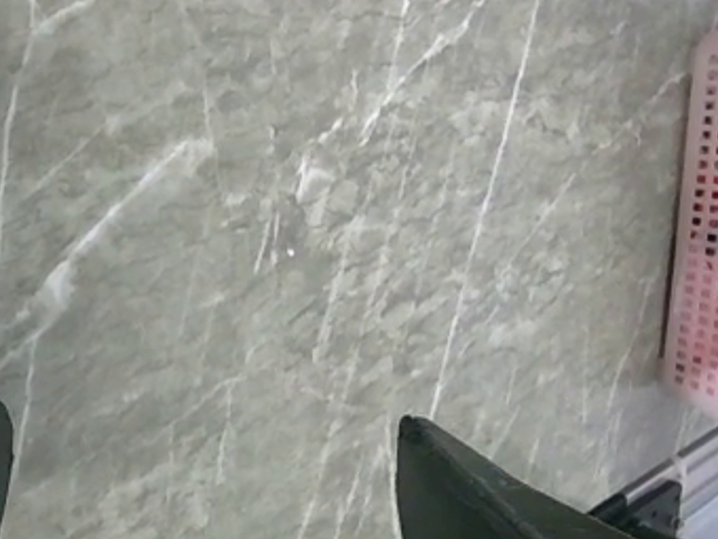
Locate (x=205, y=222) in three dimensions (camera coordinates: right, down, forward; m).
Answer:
(-0.067, -0.020, 0.359)

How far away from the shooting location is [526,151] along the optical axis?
0.526 meters

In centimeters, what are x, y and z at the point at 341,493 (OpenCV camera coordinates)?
(-1.0, 12.3, 44.9)

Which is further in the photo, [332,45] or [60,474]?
[332,45]

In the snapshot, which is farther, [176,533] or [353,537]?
[353,537]

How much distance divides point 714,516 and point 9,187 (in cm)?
78.3

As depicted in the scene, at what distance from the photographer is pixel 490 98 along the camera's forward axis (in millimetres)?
492

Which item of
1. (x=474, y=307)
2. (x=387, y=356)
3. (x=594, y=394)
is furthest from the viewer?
(x=594, y=394)

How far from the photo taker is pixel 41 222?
0.303 m

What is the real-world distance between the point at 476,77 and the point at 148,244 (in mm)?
227

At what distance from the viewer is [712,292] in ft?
2.140

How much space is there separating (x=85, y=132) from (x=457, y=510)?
24.9cm

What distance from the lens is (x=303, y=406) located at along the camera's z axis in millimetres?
419

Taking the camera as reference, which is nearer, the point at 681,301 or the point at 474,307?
the point at 474,307

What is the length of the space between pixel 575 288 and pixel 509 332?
0.077 meters

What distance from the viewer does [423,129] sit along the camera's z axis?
454 millimetres

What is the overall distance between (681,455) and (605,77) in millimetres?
373

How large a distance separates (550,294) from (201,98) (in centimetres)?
30.5

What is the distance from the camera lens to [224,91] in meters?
0.357

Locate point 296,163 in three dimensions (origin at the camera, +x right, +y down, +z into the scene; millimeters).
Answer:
(-30, -49, 392)

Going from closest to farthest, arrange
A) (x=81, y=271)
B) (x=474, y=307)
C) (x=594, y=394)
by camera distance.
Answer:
(x=81, y=271), (x=474, y=307), (x=594, y=394)

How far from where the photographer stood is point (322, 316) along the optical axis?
16.52 inches

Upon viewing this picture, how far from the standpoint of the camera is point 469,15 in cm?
46.7
